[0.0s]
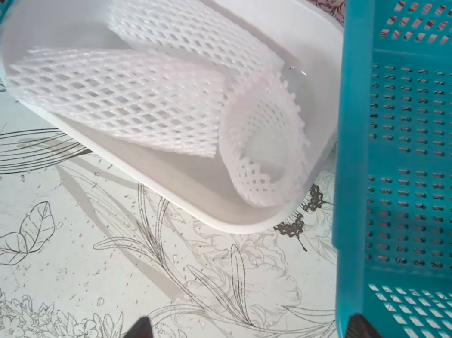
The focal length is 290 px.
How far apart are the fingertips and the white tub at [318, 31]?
Around 7.8 in to the white tub at [318, 31].

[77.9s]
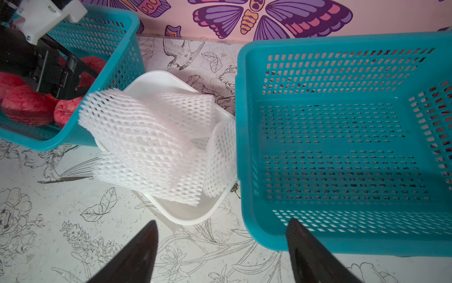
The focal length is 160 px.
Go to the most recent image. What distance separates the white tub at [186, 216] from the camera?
Roughly 8.2 in.

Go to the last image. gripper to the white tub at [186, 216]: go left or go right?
From what I can see, left.

